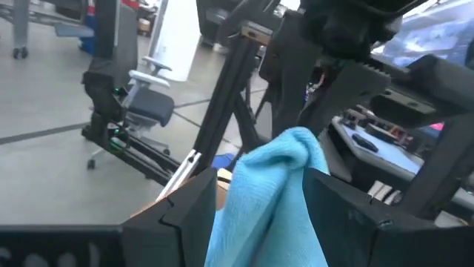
Query: lateral offset of the teal blue microfiber towel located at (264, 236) from the gripper fingers?
Result: right: 0.4 cm
Query: For the gripper to line up with the teal blue microfiber towel, what vertical move in the gripper frame is needed?
a. down: 4.7 cm
b. up: 4.7 cm
Result: a
Query: What distance is the teal blue microfiber towel from the camera at?
a. 7.3 cm
b. 3.9 cm
c. 26.0 cm
d. 13.8 cm
Result: d
